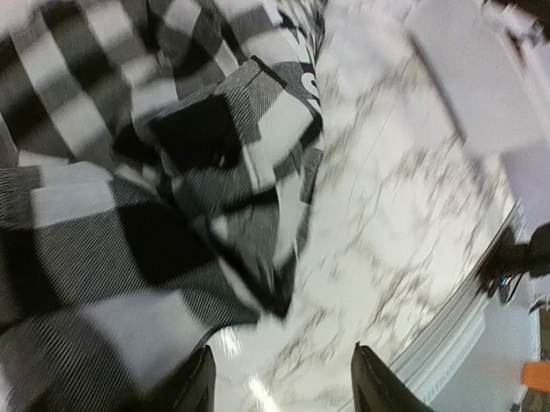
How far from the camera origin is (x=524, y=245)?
391 mm

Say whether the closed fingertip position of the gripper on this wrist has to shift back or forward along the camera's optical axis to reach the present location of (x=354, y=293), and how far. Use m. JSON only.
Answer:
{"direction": "forward", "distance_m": 0.221}

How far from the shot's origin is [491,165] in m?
0.559

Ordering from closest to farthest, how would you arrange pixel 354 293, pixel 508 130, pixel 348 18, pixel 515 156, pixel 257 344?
pixel 257 344, pixel 354 293, pixel 508 130, pixel 348 18, pixel 515 156

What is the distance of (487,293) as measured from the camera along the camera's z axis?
0.452m

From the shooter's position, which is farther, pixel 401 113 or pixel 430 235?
pixel 401 113

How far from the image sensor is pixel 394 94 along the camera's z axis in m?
0.430

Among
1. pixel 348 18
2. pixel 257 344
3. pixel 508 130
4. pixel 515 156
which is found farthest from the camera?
pixel 515 156

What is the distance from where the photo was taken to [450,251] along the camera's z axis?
41.2 centimetres

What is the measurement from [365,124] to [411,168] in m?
0.100

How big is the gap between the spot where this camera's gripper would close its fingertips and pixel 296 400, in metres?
0.220

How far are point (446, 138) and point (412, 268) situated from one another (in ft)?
0.896

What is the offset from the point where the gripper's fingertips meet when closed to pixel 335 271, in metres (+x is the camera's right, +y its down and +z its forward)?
(0.059, 0.013, 0.217)

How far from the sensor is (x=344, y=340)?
297 millimetres

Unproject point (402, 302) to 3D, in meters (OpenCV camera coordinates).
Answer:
(0.160, 0.119, 0.345)

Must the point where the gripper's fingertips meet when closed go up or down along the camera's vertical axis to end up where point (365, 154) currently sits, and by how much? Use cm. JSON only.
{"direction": "up", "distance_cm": 12.8}

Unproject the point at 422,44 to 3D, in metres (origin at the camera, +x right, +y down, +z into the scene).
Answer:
(0.250, -0.295, 0.411)

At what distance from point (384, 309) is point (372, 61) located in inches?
15.26

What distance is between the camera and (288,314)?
10.86 inches

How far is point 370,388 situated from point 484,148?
0.488m

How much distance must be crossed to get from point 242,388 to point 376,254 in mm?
217

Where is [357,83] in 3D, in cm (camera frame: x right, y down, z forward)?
(11.5, -19.1, 39.4)

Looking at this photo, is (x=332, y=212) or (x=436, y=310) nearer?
(x=332, y=212)

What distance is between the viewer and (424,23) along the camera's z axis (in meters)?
0.382

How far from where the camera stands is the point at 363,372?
0.266 feet

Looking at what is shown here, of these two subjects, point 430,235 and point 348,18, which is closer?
point 430,235

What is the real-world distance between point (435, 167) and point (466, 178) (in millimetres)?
110
